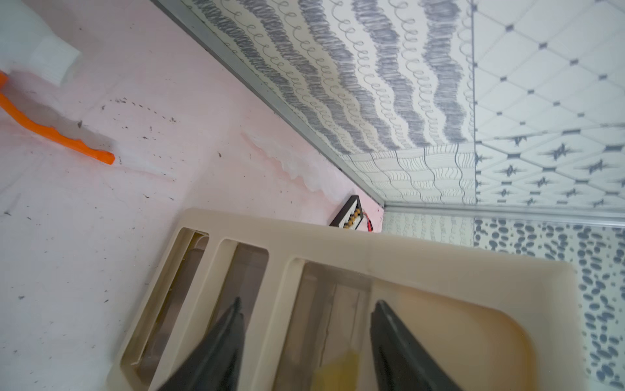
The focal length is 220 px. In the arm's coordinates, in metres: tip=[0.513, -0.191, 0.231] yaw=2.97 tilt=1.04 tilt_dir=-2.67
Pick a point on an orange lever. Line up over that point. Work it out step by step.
Orange lever: at (48, 132)
Going straight down, the gripper lands at: (140, 254)
Gap right in the picture ~ -0.066 m
Gap up in the picture ~ 0.095 m
Picture right, in the arm's axes = (cos(yaw), sin(yaw)) = (cos(2.97), sin(2.97)) = (-0.985, 0.171)
Picture up, in the arm's axes = (-sin(yaw), cos(yaw)) = (-0.171, -0.985)
Move = gap right * picture right + gap up * picture up = -0.066 * (-0.985, 0.171) + 0.095 * (-0.171, -0.985) = (0.049, -0.105) m
Goal = tip + move = (0.513, -0.191) + (0.049, -0.105) = (0.562, -0.296) m
Distance to move = sqrt(0.049**2 + (-0.105)**2) = 0.116 m
Lined up to begin with (within 0.02 m)? 0.116 >= 0.02, so no
